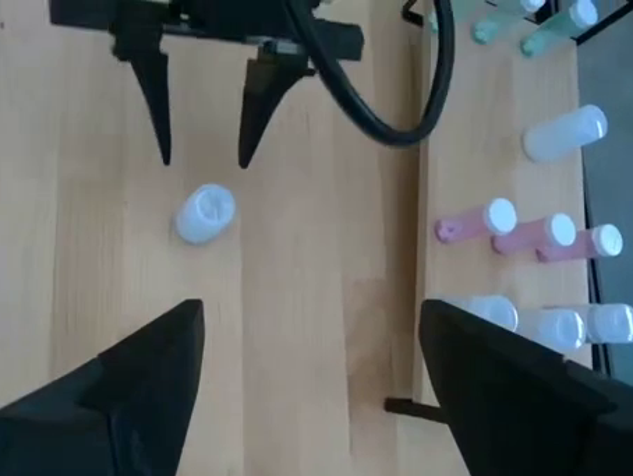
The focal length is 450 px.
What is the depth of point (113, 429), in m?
0.06
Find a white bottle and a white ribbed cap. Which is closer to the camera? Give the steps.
White bottle: at (557, 137), depth ≈ 41.4 cm
White ribbed cap: at (559, 222), depth ≈ 35.5 cm
Depths: 35.5 < 41.4
Closer to the camera: white ribbed cap
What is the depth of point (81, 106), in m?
0.35
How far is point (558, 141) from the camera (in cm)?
41.4
